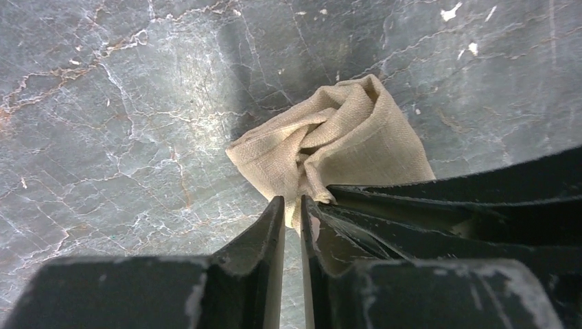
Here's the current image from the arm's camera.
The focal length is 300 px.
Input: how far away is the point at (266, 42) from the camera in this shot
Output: 14.4 cm
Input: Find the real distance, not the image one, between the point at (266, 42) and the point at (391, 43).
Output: 6.4 cm
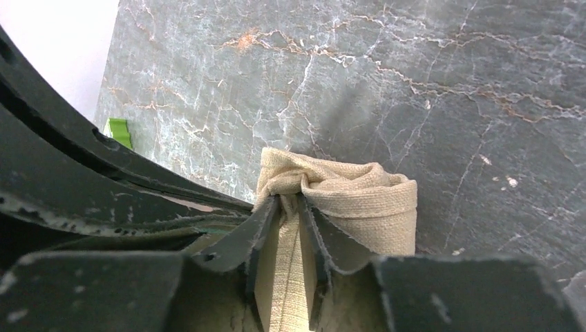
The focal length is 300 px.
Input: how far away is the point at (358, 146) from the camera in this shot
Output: 14.1 cm
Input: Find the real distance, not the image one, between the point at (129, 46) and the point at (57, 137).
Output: 32.5 cm
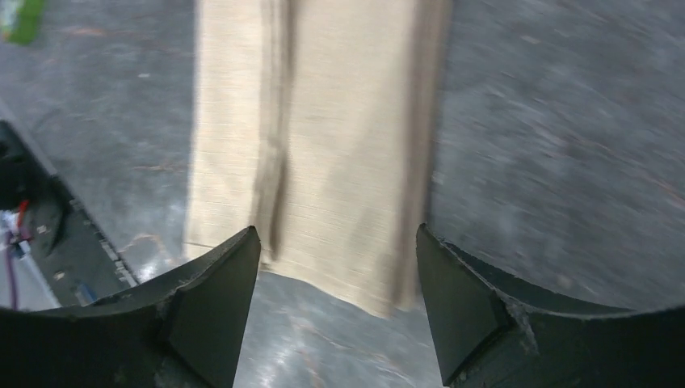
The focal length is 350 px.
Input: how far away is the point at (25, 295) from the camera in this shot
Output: 42.9 cm
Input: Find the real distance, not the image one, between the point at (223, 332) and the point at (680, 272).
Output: 16.9 cm
